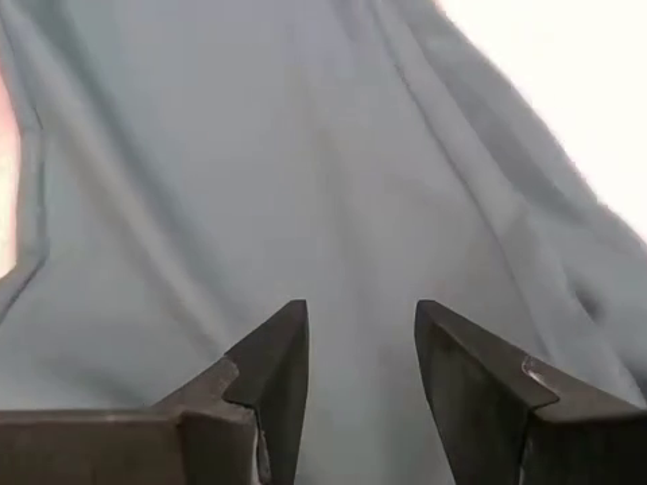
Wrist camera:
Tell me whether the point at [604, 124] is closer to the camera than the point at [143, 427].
no

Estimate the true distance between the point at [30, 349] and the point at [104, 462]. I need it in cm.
20.7

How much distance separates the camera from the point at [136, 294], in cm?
20.2

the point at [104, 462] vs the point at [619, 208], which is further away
point at [619, 208]

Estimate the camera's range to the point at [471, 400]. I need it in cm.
7.4

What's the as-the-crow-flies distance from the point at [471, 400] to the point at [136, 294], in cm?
17.0

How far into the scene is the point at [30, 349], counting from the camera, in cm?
20.2

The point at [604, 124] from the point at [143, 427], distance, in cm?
22.6

